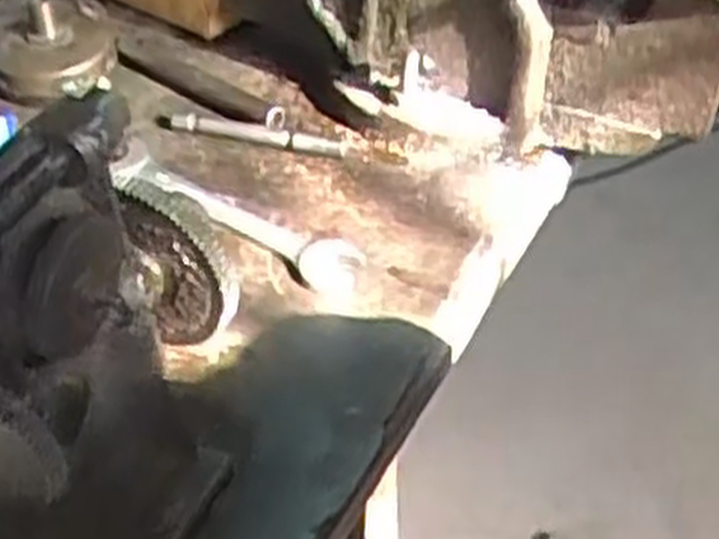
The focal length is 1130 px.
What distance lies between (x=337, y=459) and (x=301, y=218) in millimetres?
167

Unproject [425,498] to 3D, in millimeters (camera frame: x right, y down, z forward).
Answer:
(66, 232, 1143)

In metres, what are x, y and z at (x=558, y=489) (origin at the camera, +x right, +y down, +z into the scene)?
(0.205, 0.227, 1.169)

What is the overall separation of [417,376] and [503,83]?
7.61 inches

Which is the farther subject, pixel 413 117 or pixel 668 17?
pixel 413 117

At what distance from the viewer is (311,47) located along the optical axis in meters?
0.694

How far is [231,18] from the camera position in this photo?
0.718 m

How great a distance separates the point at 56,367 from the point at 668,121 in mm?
383

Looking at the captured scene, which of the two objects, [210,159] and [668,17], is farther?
[210,159]

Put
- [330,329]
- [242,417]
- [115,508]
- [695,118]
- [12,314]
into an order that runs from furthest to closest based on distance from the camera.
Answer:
[695,118] > [330,329] > [242,417] > [115,508] > [12,314]

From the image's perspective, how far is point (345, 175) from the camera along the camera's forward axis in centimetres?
64.3

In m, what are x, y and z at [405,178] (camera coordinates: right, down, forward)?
(0.026, -0.051, 0.646)

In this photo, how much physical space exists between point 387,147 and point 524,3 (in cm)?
11.4

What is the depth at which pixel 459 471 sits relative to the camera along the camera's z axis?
1.155m

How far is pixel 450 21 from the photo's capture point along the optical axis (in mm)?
630

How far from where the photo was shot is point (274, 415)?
0.508 metres

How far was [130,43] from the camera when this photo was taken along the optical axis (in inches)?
28.79

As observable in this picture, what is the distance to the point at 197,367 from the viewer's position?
0.530 meters

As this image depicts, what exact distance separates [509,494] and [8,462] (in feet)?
2.812

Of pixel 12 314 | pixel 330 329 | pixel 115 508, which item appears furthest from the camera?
pixel 330 329

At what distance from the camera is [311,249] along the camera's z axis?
0.589m

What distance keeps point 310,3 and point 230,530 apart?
0.329 metres
